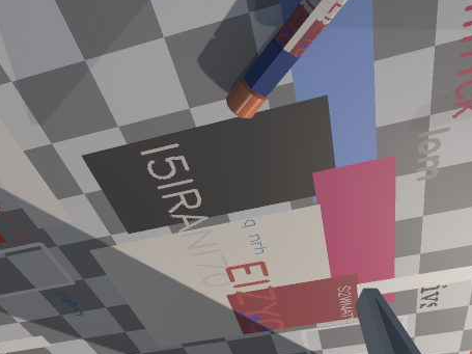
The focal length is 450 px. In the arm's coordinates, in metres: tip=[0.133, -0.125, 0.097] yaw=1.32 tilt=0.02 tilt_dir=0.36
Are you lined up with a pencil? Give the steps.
Pencil: pixel (306, 23)
Going straight down, the gripper lands at: (163, 155)
Offset right in the picture ≈ 0.039 m
Offset up in the picture ≈ 0.053 m
Picture right, in the arm's axes = (cos(yaw), sin(yaw)) = (cos(1.32), sin(1.32)) = (0.248, 0.969)
Picture up, in the arm's axes = (-sin(yaw), cos(yaw)) = (-0.969, 0.248)
Move = offset right · picture right + offset up · picture up = 0.039 · (0.248, 0.969) + 0.053 · (-0.969, 0.248) = (-0.042, 0.051) m
Target = tip + move = (0.133, -0.125) + (-0.042, 0.051) = (0.091, -0.074) m
Length of the move = √((-0.042)² + 0.051²) = 0.066 m
Lined up (within 0.02 m)? 0.066 ≥ 0.02, so no
